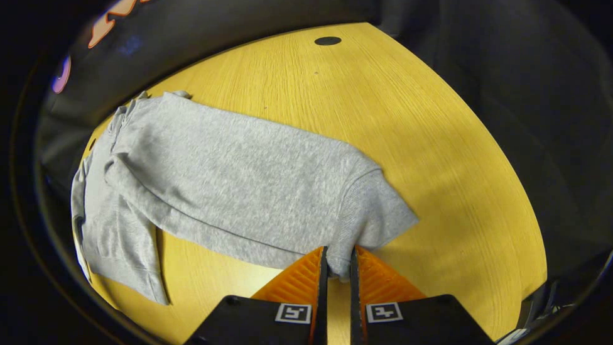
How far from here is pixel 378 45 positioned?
29.6cm

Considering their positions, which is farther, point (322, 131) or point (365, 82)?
point (365, 82)

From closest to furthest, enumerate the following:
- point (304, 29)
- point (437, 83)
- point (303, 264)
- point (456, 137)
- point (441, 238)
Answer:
point (303, 264) → point (441, 238) → point (456, 137) → point (437, 83) → point (304, 29)

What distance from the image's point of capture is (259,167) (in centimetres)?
19.8

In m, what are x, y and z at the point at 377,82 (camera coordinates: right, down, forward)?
(0.093, -0.141, 0.239)

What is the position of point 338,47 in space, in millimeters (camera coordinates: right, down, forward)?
(49, -267, 308)

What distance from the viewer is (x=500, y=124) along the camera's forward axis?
31.4 cm

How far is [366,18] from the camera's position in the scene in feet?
1.209

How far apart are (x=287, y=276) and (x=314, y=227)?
6.6 cm

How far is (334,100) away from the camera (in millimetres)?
233

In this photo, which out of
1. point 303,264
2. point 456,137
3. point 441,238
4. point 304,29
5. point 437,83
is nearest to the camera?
point 303,264

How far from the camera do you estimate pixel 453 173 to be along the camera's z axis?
159 mm

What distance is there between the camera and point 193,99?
30.8 cm

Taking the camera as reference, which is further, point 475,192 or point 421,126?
point 421,126

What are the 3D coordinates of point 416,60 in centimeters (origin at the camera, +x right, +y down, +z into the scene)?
(18.0, -22.0, 25.7)

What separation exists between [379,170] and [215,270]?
0.191 m

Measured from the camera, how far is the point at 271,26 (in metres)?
0.370

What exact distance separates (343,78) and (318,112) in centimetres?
8.4

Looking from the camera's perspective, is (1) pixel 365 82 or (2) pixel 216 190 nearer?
(2) pixel 216 190

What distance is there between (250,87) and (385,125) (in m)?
0.216

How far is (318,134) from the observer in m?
0.212

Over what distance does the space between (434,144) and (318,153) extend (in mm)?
124

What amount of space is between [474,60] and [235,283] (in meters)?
0.675
